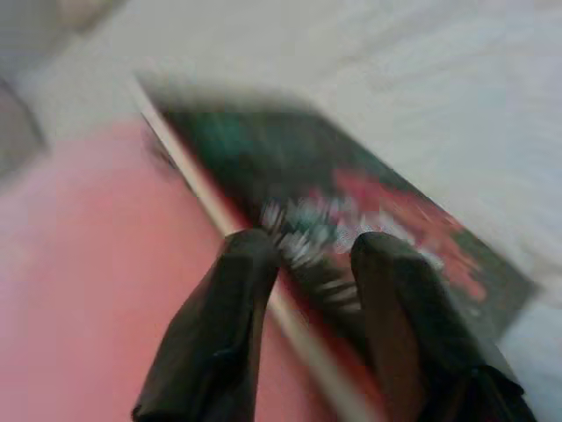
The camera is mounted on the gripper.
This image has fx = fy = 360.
Operator: Of the point at column 101, row 301 and the point at column 435, row 13, which lies nearer to the camera?
Robot: The point at column 101, row 301.
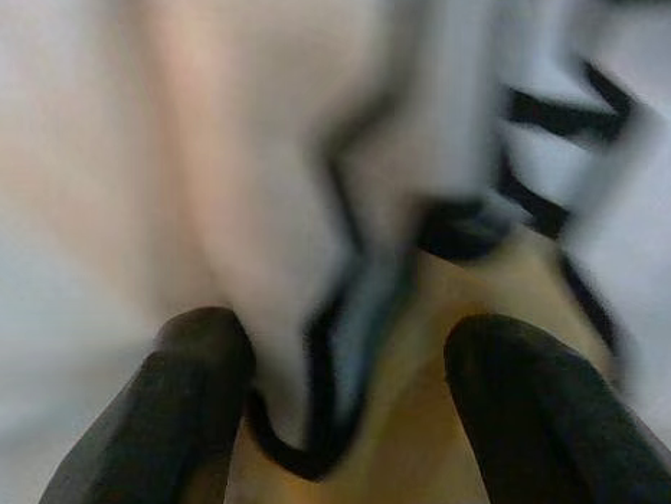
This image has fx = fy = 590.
Operator: Of the point at column 581, row 117 and the point at column 131, row 452, which lies nearer to the camera?
Robot: The point at column 131, row 452.
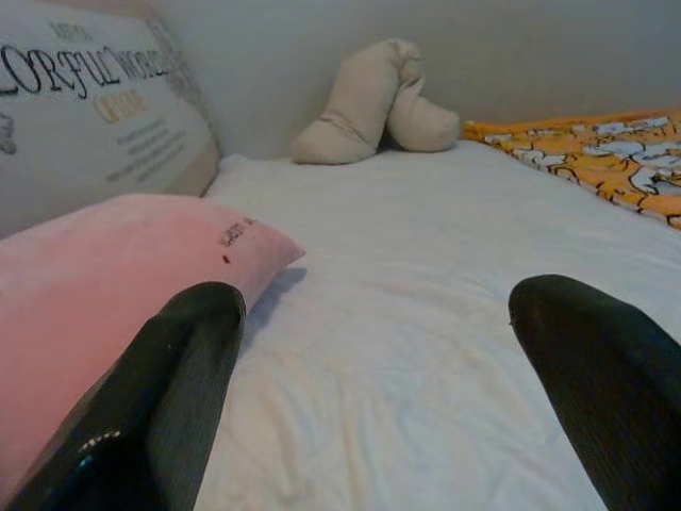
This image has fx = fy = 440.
Operator: Of the point at column 574, row 228 and the point at column 492, row 454, which lies nearer to the camera?
Robot: The point at column 492, row 454.
